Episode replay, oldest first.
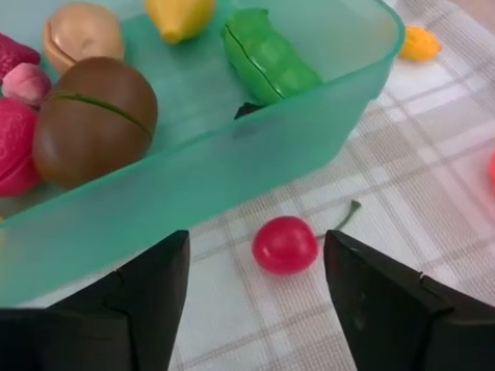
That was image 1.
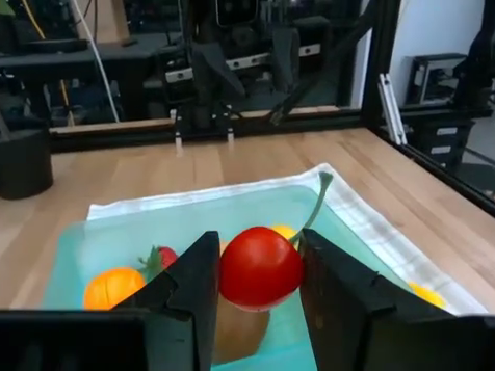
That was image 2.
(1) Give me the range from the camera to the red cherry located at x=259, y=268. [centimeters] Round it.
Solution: 9 cm.
